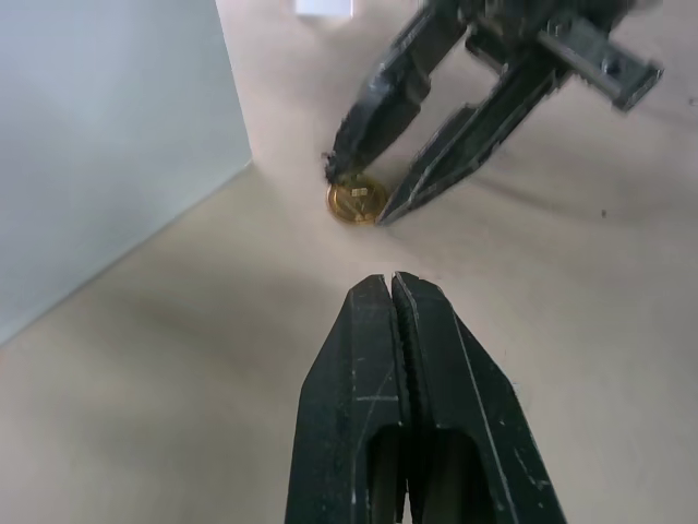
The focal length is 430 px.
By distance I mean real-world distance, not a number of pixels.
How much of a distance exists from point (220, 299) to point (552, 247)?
114mm

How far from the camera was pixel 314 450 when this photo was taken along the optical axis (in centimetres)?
5.6

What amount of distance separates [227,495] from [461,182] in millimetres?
127

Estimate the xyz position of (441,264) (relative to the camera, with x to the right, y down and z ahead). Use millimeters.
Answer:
(32, 1, 147)

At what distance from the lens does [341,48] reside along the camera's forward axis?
0.196 meters

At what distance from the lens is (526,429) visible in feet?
0.191

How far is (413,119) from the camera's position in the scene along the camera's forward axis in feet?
0.535

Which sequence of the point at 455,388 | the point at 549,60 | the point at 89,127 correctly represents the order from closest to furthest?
1. the point at 455,388
2. the point at 89,127
3. the point at 549,60

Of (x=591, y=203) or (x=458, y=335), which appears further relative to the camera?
(x=591, y=203)

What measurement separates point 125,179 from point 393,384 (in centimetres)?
10.2

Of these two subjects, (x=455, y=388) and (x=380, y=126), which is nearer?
(x=455, y=388)

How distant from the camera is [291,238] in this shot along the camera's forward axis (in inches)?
5.92

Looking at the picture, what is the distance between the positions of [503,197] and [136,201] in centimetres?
12.5

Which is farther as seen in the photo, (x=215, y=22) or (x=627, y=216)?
(x=627, y=216)

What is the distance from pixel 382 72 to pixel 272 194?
5.8cm

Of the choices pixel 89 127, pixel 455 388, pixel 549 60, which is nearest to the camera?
pixel 455 388

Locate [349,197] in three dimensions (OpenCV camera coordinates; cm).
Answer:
(0.0, -2.4, 16.0)

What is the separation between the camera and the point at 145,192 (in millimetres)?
133

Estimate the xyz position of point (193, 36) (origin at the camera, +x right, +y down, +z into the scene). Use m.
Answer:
(-0.039, -0.057, 0.108)

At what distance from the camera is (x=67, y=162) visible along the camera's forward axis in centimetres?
10.5

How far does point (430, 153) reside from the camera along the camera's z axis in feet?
0.478

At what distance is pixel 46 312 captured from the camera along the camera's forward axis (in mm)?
135

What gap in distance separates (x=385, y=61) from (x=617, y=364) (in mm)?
125
